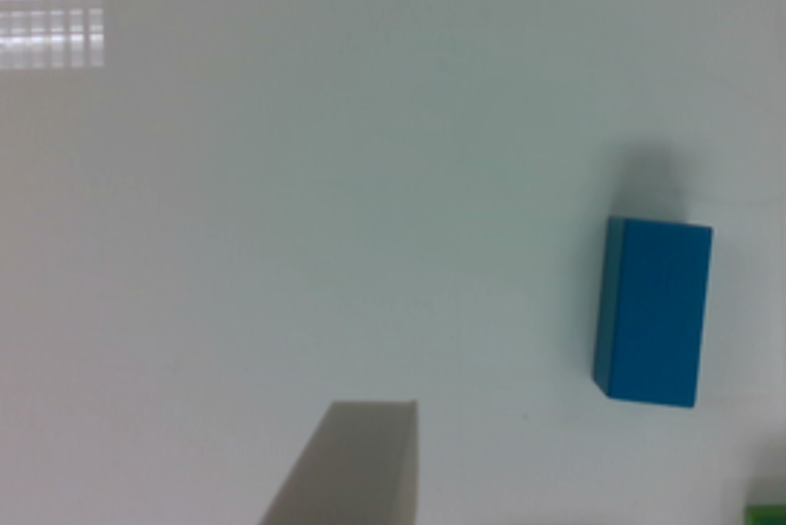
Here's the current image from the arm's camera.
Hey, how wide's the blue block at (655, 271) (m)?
approximately 0.035 metres
